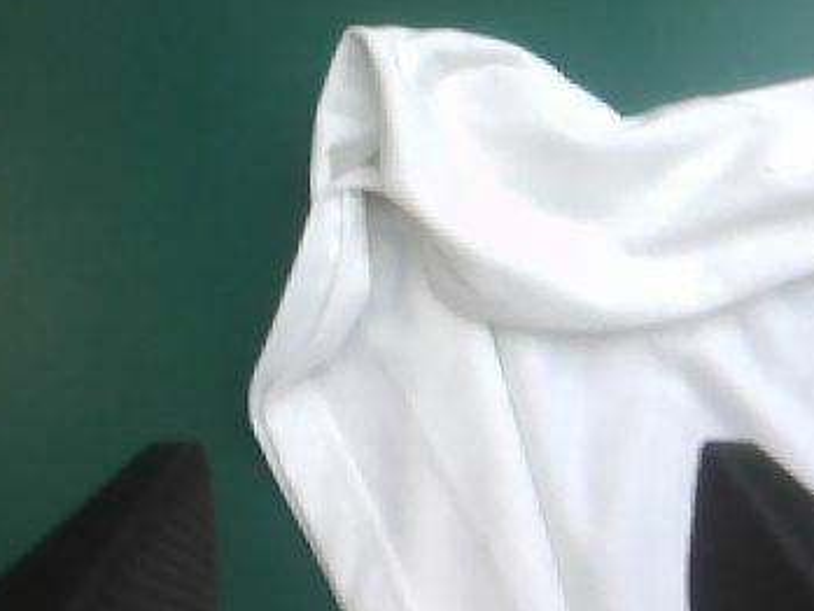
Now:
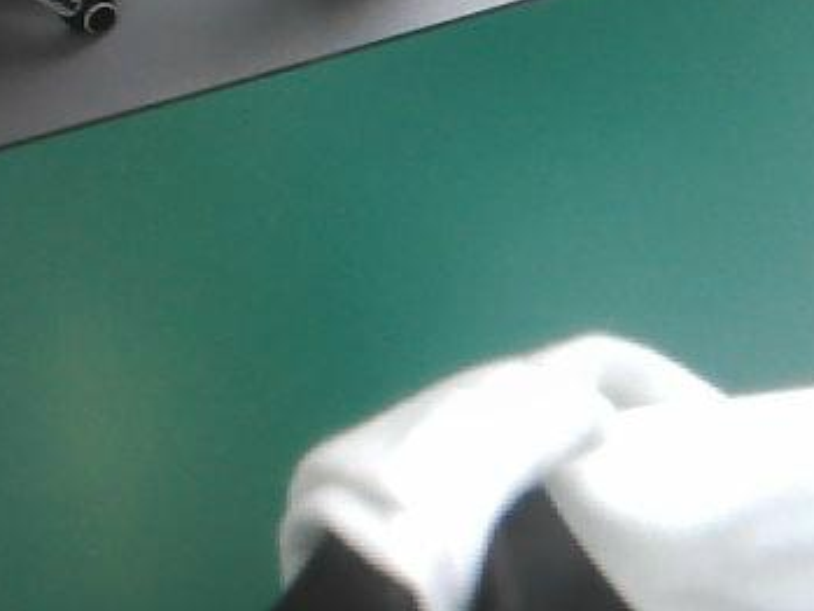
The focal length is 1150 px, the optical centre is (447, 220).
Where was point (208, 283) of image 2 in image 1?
[141, 23]
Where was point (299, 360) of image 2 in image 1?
[218, 80]
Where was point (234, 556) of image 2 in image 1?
[171, 218]
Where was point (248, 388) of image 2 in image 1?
[177, 101]
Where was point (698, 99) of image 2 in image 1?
out of view
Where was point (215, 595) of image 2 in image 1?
[158, 245]
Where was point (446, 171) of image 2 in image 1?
out of view
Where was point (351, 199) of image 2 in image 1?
out of view
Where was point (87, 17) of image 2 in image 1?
out of view
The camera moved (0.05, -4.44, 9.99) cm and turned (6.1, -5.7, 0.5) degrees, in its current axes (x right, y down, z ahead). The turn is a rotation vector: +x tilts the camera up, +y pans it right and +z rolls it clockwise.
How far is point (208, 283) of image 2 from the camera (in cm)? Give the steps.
Match in image 1: (141, 23)
Lens distortion: small
With the camera's turn undone = (141, 23) rotated by (-6.1, 5.7, -0.5) degrees = (263, 152)
Shift in y = 152 - 283 = -131 px
Pixels from centre = 152 - 220 = -68 px
Depth = (focal length × move down - pixels from centre × move ahead) / shift = (1150 × (-4.44) - (-68) × 9.99) / (-131) = (-5106 - (-679.32)) / (-131) = -4426.68 / (-131) = 33.8 cm
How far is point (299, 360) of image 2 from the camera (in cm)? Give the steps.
Match in image 1: (218, 80)
Lens distortion: small
With the camera's turn undone = (218, 80) rotated by (-6.1, 5.7, -0.5) degrees = (336, 206)
Shift in y = 206 - 360 = -154 px
Pixels from centre = 206 - 220 = -14 px
Depth = (focal length × move down - pixels from centre × move ahead) / shift = (1150 × (-4.44) - (-14) × 9.99) / (-154) = (-5106 - (-139.86)) / (-154) = -4966.14 / (-154) = 32.2 cm
